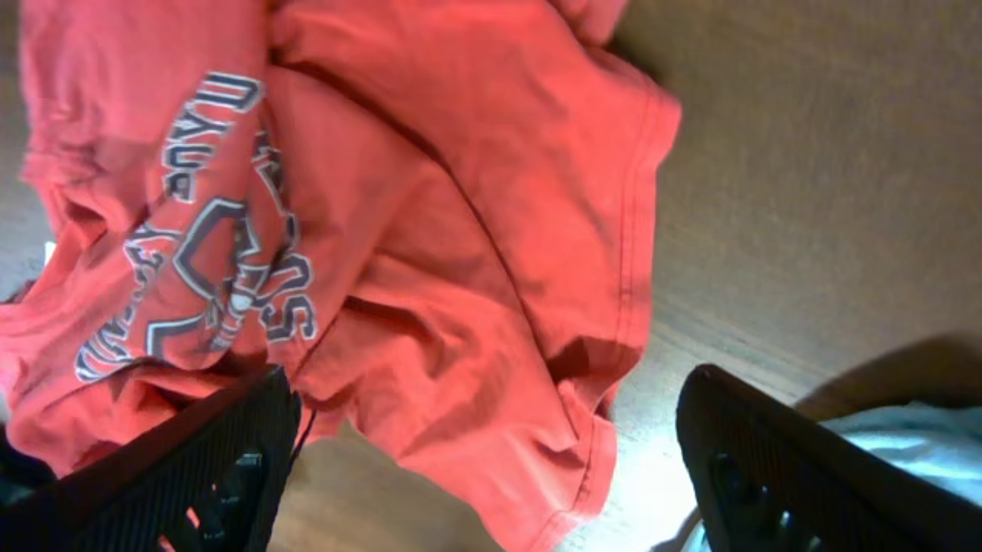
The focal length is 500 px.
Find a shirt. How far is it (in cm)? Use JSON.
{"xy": [431, 230], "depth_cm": 31.7}
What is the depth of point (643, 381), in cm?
32.2
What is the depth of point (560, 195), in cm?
30.1
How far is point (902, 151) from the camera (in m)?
0.265
